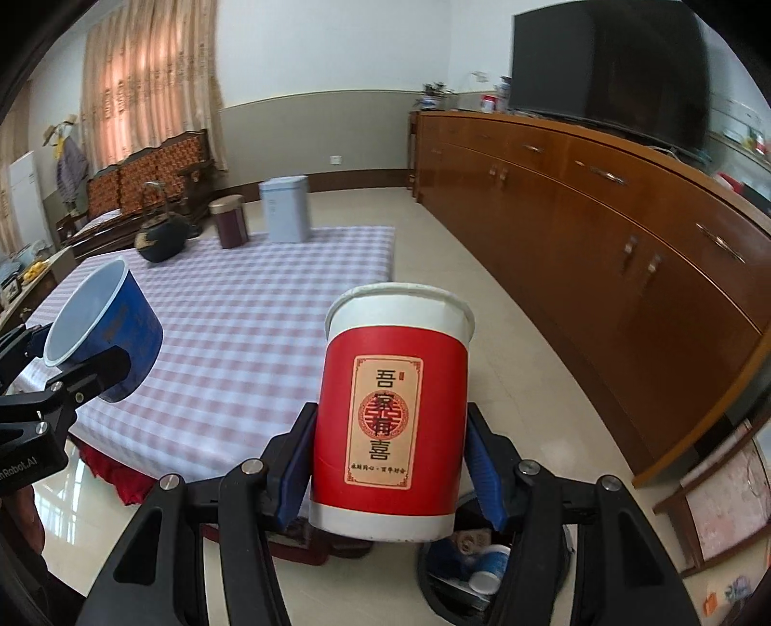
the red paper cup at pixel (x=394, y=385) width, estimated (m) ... 0.050
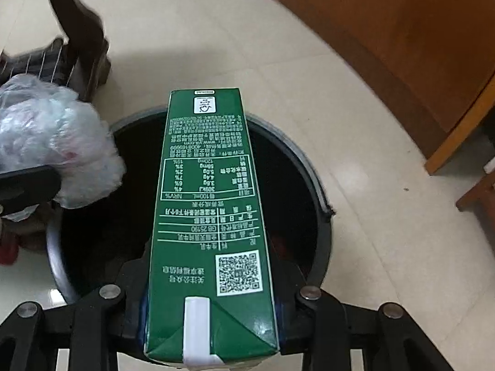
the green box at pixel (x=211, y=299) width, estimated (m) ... 0.037
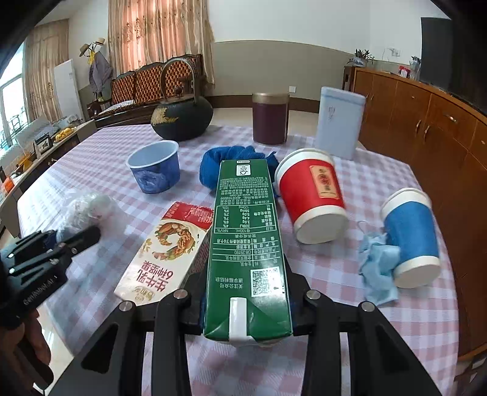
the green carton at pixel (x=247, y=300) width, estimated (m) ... 0.037
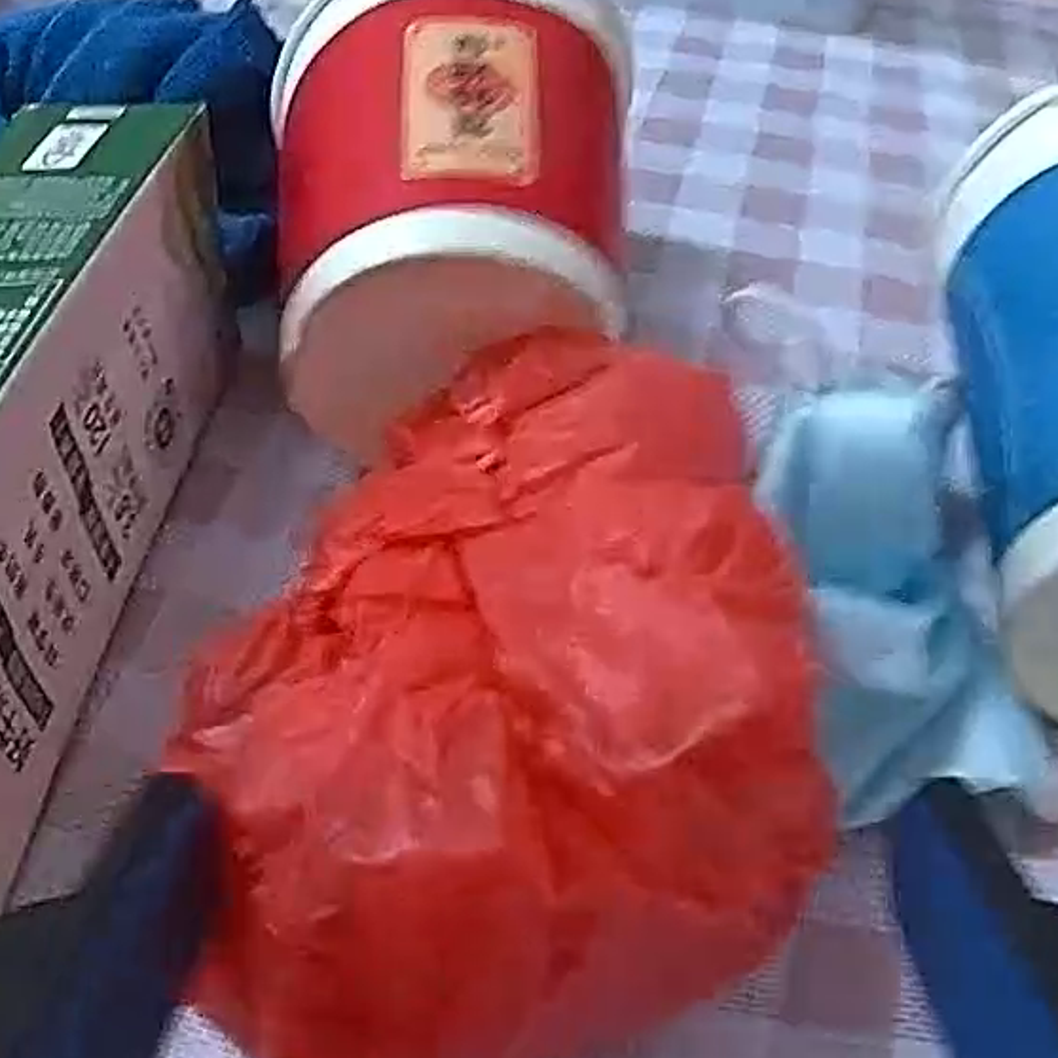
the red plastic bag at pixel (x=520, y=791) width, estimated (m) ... 0.060
